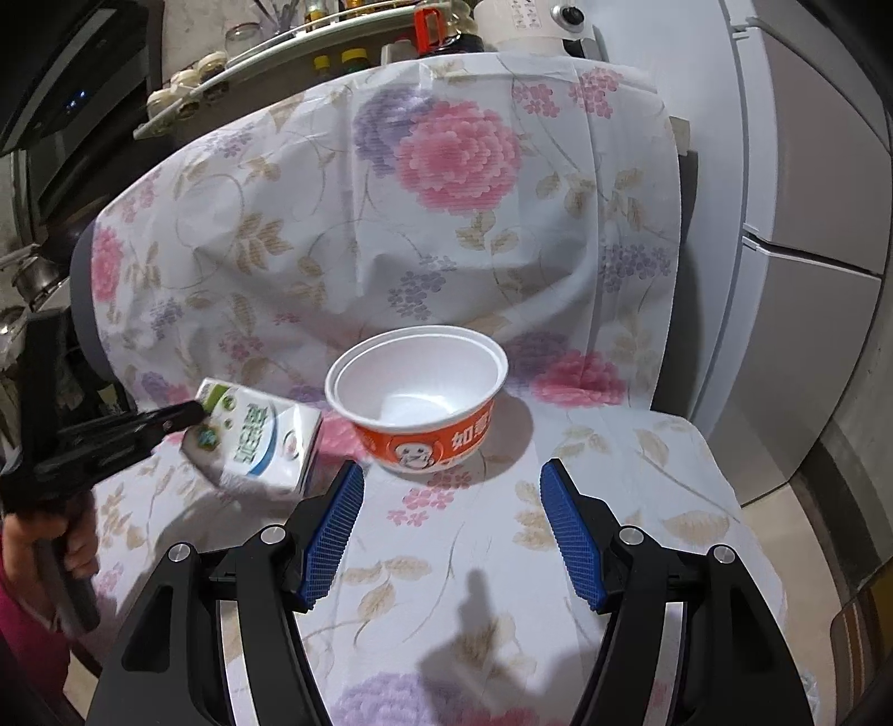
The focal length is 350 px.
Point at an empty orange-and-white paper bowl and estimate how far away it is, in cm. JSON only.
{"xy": [419, 391], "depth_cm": 33.7}
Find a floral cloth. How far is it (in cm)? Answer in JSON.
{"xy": [446, 223], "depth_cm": 27.5}
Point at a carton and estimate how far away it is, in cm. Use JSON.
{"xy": [262, 440], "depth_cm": 22.6}
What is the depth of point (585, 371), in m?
0.34
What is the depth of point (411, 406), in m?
0.33
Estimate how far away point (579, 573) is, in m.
0.07
